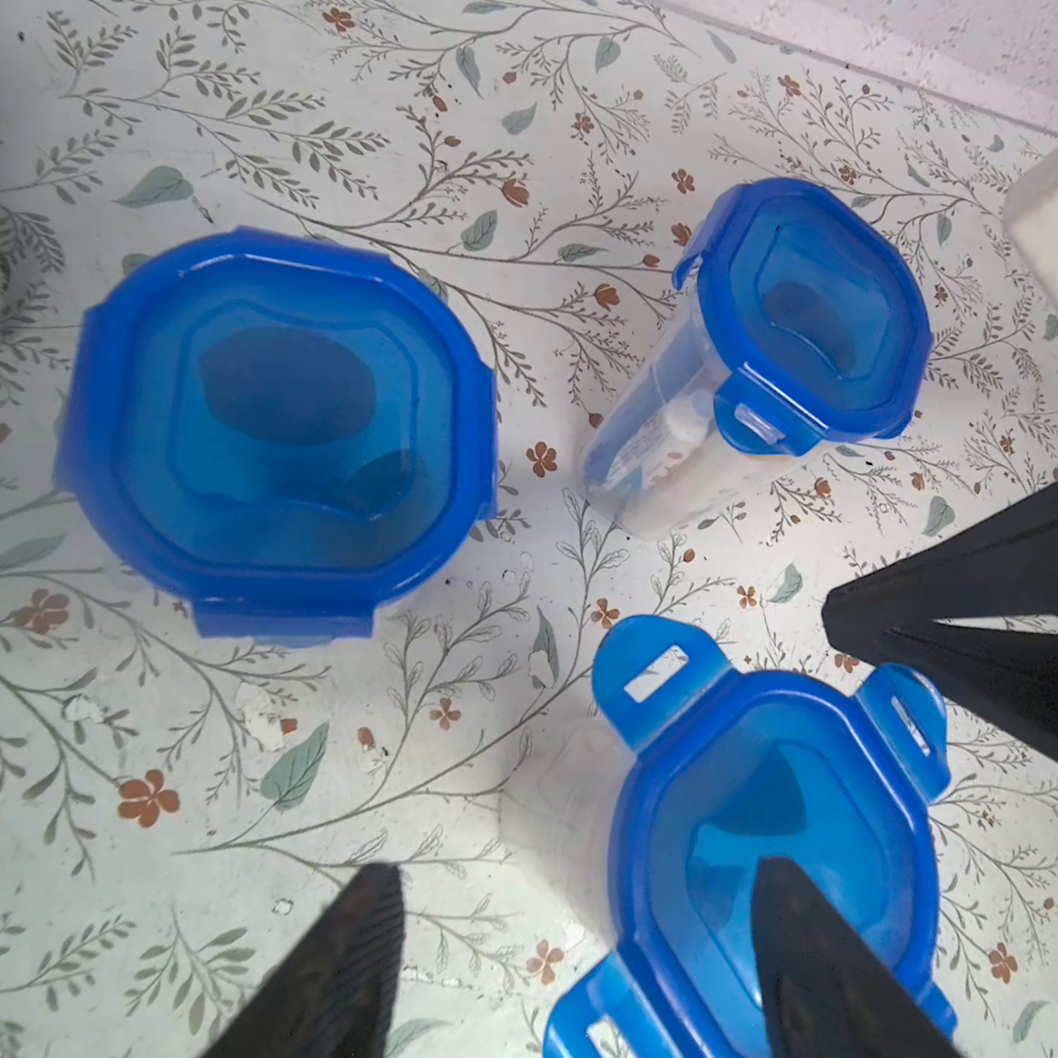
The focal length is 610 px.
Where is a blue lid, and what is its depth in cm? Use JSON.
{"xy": [267, 360], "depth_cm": 14.3}
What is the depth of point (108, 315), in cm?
12.6
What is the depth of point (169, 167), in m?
0.282
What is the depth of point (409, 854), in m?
0.245
